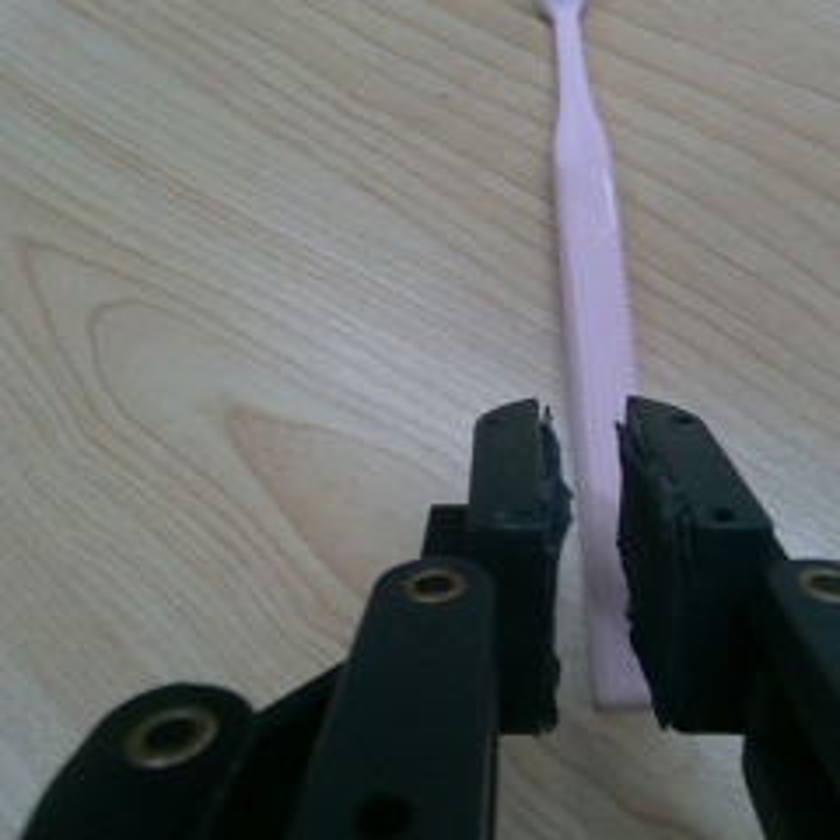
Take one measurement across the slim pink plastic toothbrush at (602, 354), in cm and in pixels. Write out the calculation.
Real size ≈ 1.3 cm
Edges: (568, 357), (634, 352)
Size in pixels = √((634 − 568)² + (357 − 352)²) = 66 px
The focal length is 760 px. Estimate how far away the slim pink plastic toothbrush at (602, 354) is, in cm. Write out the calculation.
Depth = focal length × real size / size in pixels = 760 × 1.3 / 66 = 15.0 cm
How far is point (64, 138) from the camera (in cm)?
18.6
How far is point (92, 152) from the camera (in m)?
0.182
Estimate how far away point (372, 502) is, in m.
0.136
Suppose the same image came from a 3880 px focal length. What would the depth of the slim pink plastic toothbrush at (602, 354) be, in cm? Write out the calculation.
Depth = focal length × real size / size in pixels = 3880 × 1.3 / 66 = 76.4 cm
